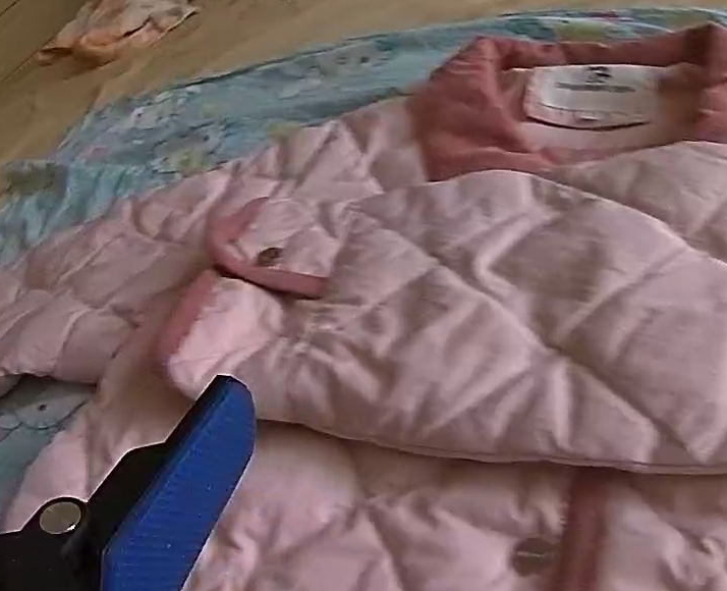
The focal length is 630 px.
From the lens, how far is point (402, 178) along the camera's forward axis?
37.4cm

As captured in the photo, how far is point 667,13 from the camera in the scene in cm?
45.1

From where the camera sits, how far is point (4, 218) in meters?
0.631

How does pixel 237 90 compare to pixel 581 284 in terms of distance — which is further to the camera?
pixel 237 90

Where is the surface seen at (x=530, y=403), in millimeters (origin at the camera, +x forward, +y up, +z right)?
(226, -41, 61)

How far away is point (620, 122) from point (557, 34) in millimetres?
155

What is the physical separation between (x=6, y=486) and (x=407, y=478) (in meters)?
0.285

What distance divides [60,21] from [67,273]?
7.242 feet

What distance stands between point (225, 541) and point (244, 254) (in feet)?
0.490

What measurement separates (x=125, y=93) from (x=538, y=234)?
2.258ft

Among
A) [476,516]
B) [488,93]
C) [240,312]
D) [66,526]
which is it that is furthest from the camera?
[488,93]

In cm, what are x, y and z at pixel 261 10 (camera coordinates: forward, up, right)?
(81.7, 39.2, -16.0)

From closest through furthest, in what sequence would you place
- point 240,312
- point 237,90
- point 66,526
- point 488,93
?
point 66,526 < point 240,312 < point 488,93 < point 237,90

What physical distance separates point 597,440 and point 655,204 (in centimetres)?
11.8

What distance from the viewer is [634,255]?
240mm

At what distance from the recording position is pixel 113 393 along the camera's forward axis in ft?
1.121

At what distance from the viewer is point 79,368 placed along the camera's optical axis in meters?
0.363

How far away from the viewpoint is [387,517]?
0.244m

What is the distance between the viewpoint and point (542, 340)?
24.1cm

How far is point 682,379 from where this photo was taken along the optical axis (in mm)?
201

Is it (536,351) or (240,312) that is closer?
(536,351)

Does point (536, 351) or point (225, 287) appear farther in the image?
point (225, 287)

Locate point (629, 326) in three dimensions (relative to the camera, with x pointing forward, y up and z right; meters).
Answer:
(0.221, -0.013, 0.099)
